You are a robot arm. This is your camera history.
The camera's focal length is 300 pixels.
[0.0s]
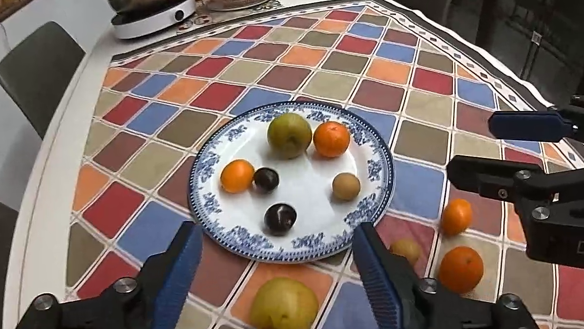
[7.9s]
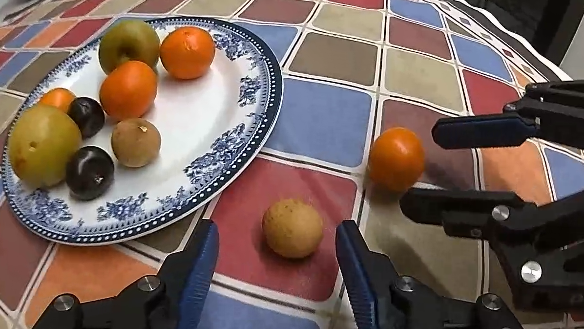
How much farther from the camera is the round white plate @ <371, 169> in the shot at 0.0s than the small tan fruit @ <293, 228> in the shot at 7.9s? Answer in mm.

181 mm

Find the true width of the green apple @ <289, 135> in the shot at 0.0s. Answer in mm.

47 mm

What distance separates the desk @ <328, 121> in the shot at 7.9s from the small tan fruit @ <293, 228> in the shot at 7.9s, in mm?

86 mm

